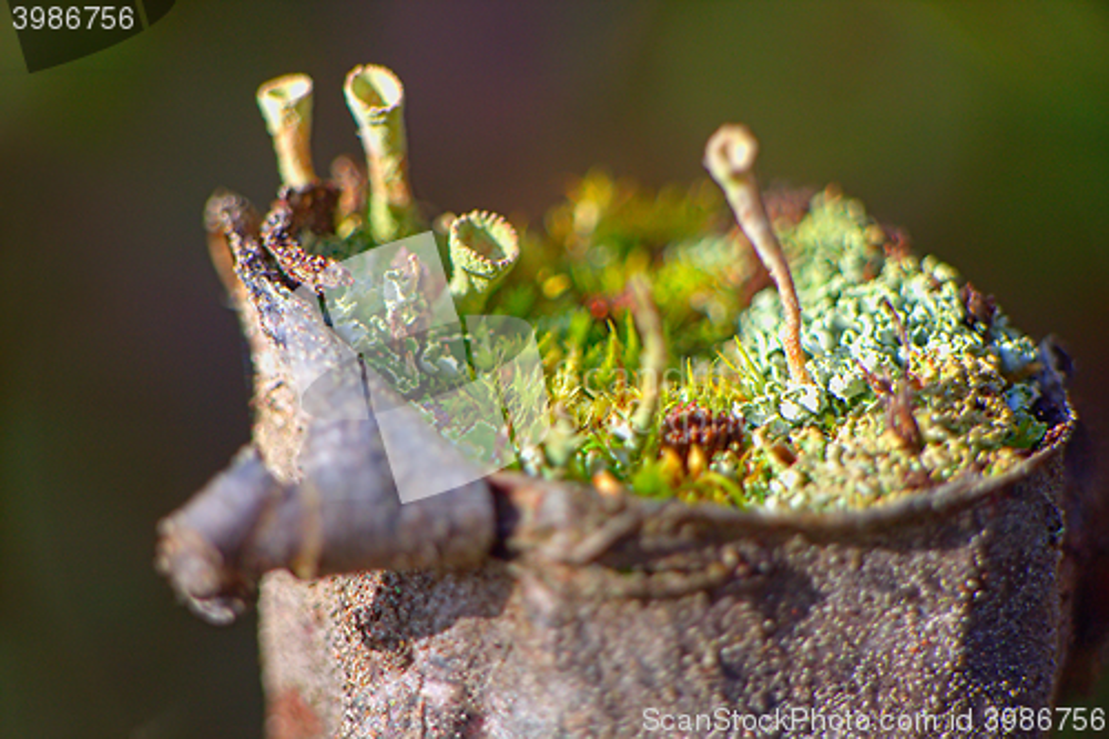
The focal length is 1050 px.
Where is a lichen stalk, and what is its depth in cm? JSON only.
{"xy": [757, 227], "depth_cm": 7.2}
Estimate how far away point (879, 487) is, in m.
0.07
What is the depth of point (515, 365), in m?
0.09
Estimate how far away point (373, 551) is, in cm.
6.4
